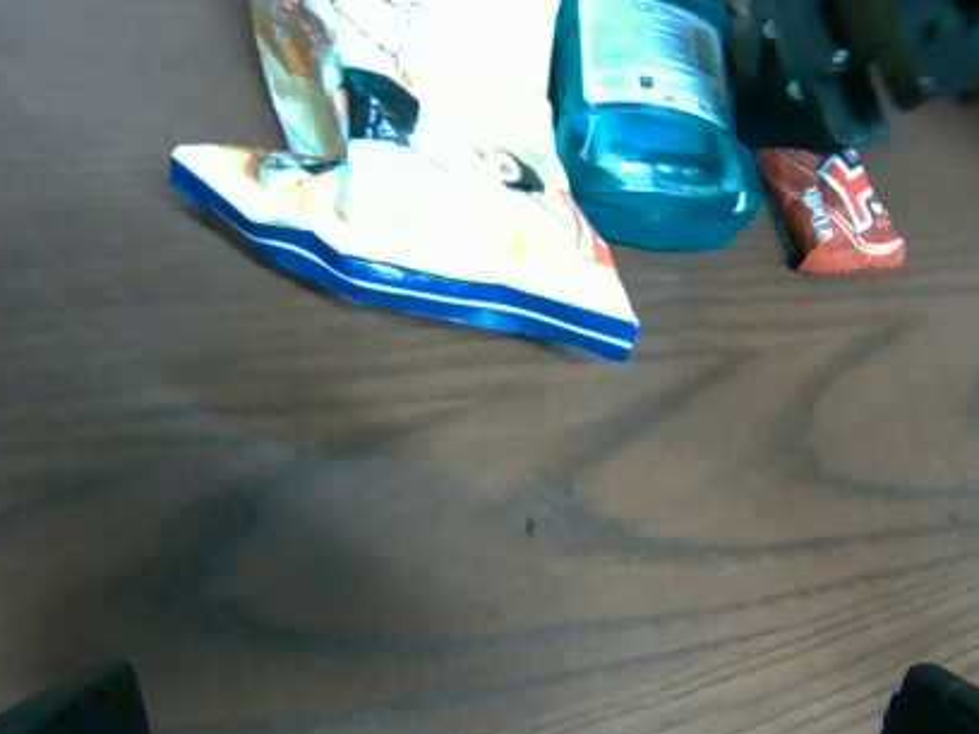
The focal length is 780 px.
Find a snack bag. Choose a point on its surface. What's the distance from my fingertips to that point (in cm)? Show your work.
Where the fingertips would meet: pixel (505, 709), depth ≈ 9.5 cm
Snack bag: pixel (838, 231), depth ≈ 30.1 cm
Ahead = object depth - fingertip depth = 30.1 - 9.5 = 20.6 cm
Right of the fingertips ≈ 12.7 cm
Down from the fingertips ≈ -11.2 cm
Total distance = √(ahead² + right² + down²) = √(20.6² + 12.7² + (-11.2)²) = 26.7 cm
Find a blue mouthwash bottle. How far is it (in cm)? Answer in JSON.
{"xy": [658, 159], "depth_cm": 26.9}
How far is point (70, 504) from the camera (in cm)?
20.2
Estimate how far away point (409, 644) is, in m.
0.214
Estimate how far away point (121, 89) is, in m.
0.252
